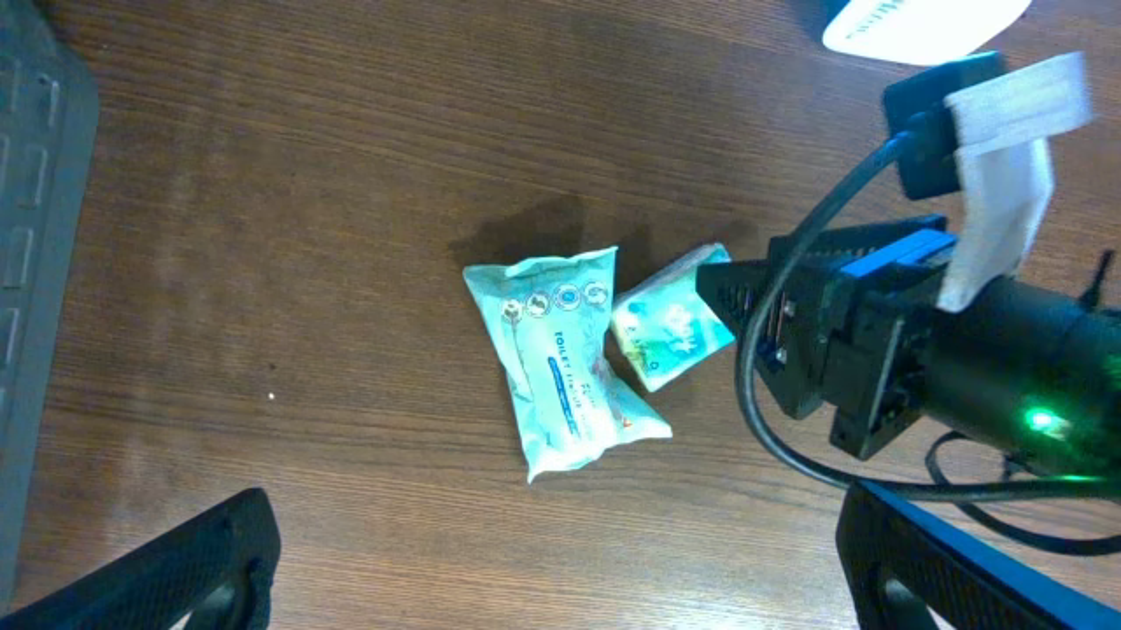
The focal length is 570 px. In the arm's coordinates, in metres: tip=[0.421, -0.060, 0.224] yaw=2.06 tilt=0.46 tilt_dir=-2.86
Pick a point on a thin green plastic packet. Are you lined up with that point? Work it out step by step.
Thin green plastic packet: pixel (543, 298)
Where the gripper would land: (519, 377)
Error right in the picture: about 0.012 m
Error up in the picture: about 0.041 m
Picture right, in the arm's axes = (cos(yaw), sin(yaw)) = (cos(2.06), sin(2.06)) = (-0.470, 0.883)
Picture up, in the arm's axes = (-sin(yaw), cos(yaw)) = (-0.883, -0.470)
Move = error right * picture right + error up * picture up = 0.012 * (-0.470, 0.883) + 0.041 * (-0.883, -0.470) = (-0.042, -0.009) m
New position = tip + move = (0.421, -0.060) + (-0.042, -0.009) = (0.379, -0.069) m
Length of the move = sqrt((-0.042)^2 + (-0.009)^2) = 0.043 m
Lined up (within 0.02 m)? 0.043 >= 0.02, so no
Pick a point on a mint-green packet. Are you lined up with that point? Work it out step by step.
Mint-green packet: pixel (668, 326)
Where the gripper would land: (519, 377)
Error right in the picture: about 0.079 m
Error up in the picture: about 0.027 m
Picture right, in the arm's axes = (cos(yaw), sin(yaw)) = (cos(2.06), sin(2.06)) = (-0.470, 0.883)
Picture up, in the arm's axes = (-sin(yaw), cos(yaw)) = (-0.883, -0.470)
Move = error right * picture right + error up * picture up = 0.079 * (-0.470, 0.883) + 0.027 * (-0.883, -0.470) = (-0.061, 0.057) m
New position = tip + move = (0.421, -0.060) + (-0.061, 0.057) = (0.360, -0.003) m
Length of the move = sqrt((-0.061)^2 + 0.057^2) = 0.083 m
Lined up (within 0.02 m)? 0.083 >= 0.02, so no
